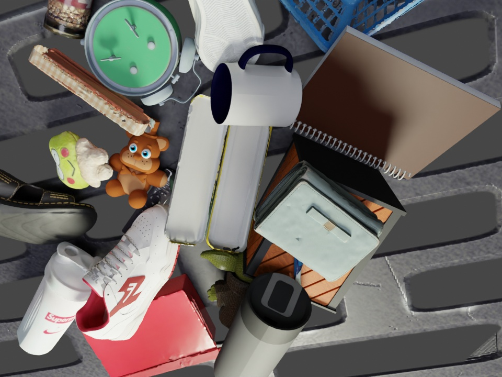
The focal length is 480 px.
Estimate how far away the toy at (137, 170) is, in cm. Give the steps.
Edges: (157, 122), (134, 208)
True size across the view ≈ 13.3 cm
Apparent size = sqrt((157 - 134)^2 + (208 - 122)^2) = 89 px
Depth = focal length * true size / apparent size = 480 * 13.3 / 89 = 71.7 cm
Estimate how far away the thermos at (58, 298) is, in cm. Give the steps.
Edges: (81, 249), (33, 355)
True size across the view ≈ 19.9 cm
Apparent size = sqrt((81 - 33)^2 + (355 - 249)^2) = 116 px
Depth = focal length * true size / apparent size = 480 * 19.9 / 116 = 82.3 cm
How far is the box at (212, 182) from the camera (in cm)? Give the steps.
Edges: (208, 97), (176, 243)
True size across the view ≈ 21.0 cm
Apparent size = sqrt((208 - 176)^2 + (243 - 97)^2) = 149 px
Depth = focal length * true size / apparent size = 480 * 21.0 / 149 = 67.7 cm
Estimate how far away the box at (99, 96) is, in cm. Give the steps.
Edges: (32, 48), (149, 131)
True size across the view ≈ 19.5 cm
Apparent size = sqrt((149 - 32)^2 + (131 - 48)^2) = 143 px
Depth = focal length * true size / apparent size = 480 * 19.5 / 143 = 65.5 cm
